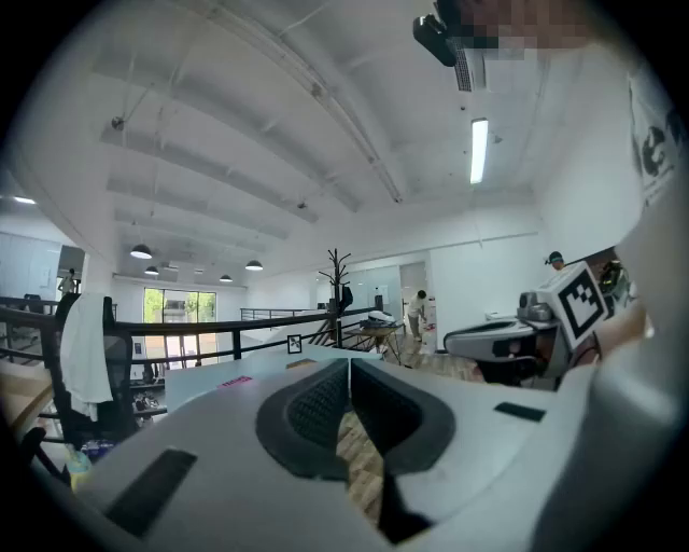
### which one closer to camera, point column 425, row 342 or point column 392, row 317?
point column 392, row 317

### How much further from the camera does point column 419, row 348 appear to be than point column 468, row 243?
approximately 0.61 metres

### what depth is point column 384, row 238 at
approximately 3.75 metres

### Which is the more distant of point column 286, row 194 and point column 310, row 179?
point column 286, row 194

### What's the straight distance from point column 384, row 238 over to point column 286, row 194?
approximately 2.67 metres

